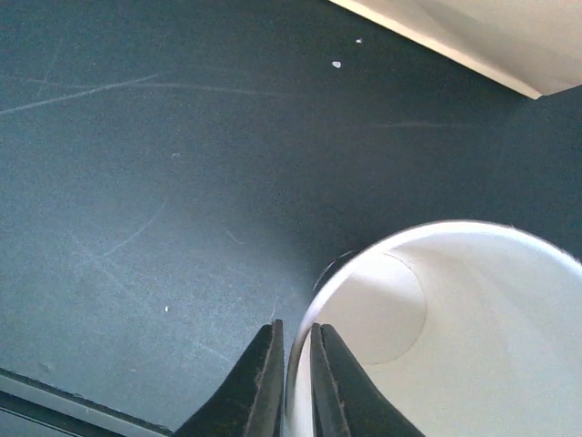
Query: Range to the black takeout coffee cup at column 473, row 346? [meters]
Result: Maybe 0.143 meters.
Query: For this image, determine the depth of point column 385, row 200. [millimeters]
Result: That's 196 millimeters.
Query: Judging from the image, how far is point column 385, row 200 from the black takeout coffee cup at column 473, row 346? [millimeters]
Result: Roughly 84 millimeters in a straight line.
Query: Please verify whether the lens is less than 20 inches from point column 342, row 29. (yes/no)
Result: Yes.
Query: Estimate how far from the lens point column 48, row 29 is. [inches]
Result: Roughly 7.3 inches.
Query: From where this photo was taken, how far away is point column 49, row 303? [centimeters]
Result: Somewhere near 19.2 centimeters.
